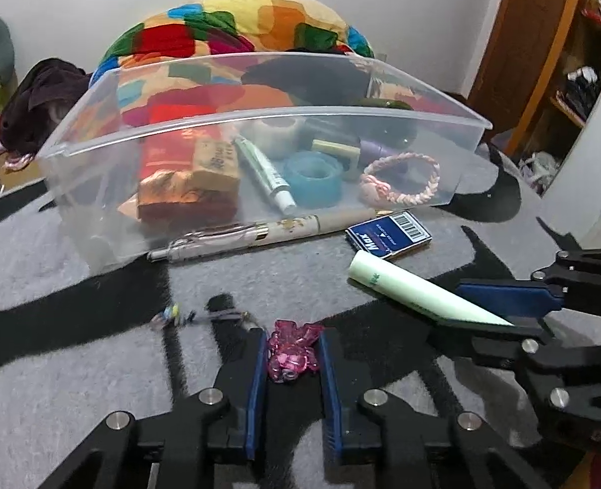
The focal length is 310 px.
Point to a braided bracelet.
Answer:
(399, 177)

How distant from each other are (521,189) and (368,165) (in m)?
0.22

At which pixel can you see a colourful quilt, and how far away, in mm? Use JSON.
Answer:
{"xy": [244, 21], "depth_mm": 670}

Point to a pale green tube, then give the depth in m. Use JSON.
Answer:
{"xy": [415, 295], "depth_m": 0.139}

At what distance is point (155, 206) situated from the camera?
135 millimetres

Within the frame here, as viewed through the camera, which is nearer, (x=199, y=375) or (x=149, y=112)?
(x=199, y=375)

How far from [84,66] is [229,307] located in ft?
5.93

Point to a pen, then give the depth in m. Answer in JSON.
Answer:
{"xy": [244, 237], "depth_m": 0.160}

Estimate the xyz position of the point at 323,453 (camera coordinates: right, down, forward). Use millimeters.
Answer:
(9, 77, 95)

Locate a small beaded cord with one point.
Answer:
[194,315]

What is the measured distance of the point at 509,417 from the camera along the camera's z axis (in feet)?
0.34

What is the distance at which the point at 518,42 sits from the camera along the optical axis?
1338 millimetres

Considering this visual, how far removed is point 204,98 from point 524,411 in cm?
31.8

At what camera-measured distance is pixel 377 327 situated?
0.14 metres

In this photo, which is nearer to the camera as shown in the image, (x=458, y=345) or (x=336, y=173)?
(x=458, y=345)

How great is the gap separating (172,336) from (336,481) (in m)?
0.09

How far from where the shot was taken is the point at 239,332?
13.0 cm

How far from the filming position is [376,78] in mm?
275

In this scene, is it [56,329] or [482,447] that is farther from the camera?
[56,329]

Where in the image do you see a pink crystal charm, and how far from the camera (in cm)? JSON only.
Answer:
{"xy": [292, 350], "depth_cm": 12.1}

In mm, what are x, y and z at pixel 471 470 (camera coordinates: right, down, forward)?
(38, 49, 46)

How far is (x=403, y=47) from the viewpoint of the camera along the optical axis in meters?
1.71

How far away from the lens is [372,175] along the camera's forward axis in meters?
0.17
